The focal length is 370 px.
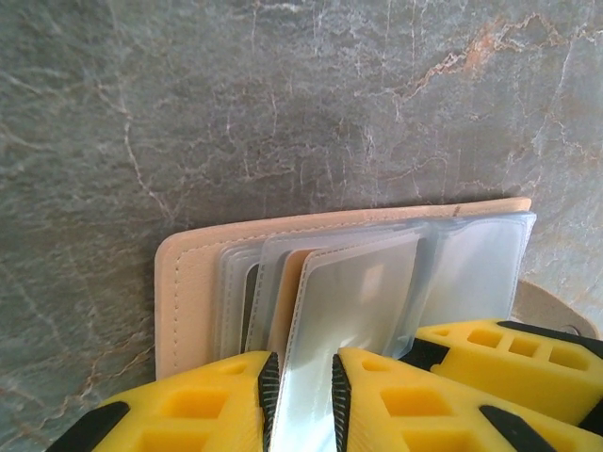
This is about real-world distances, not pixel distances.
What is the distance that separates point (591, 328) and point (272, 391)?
144 millimetres

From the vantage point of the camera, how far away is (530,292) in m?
0.179

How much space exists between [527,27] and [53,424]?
174 millimetres

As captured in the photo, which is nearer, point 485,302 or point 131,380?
point 131,380

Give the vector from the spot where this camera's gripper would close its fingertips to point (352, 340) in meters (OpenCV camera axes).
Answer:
(0.016, -0.001, 0.018)

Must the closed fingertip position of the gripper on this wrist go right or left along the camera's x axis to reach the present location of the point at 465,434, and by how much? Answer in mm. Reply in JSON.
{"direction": "right", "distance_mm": 25}

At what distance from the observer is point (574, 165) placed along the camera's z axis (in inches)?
7.49

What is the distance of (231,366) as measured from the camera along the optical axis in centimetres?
7.9

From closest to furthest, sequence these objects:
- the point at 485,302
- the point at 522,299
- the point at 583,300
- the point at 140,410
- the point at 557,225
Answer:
the point at 140,410
the point at 485,302
the point at 522,299
the point at 557,225
the point at 583,300

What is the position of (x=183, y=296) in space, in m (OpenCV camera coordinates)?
(-0.025, 0.015, 0.080)

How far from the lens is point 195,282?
0.081m

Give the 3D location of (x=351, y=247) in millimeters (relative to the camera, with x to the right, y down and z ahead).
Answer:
(15, 5, 99)

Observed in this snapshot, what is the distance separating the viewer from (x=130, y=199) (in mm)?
70

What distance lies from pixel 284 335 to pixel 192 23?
73mm

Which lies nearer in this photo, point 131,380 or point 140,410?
point 140,410

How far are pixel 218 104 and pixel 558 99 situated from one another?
0.153 metres

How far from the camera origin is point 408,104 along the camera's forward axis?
104 millimetres

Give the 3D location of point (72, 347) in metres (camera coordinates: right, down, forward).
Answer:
(-0.045, 0.024, 0.073)

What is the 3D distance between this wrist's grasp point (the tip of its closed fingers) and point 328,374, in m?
0.020

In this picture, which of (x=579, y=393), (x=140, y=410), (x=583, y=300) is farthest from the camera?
(x=583, y=300)

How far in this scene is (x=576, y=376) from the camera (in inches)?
4.18

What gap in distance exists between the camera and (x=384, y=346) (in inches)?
4.87

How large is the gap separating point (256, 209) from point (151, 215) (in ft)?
0.078

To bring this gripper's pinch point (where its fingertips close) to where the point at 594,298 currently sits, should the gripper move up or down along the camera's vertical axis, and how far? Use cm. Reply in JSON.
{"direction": "down", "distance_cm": 2.8}

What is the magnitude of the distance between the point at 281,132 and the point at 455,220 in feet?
0.250

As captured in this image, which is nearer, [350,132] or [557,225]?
[350,132]

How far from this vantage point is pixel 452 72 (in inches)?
4.34
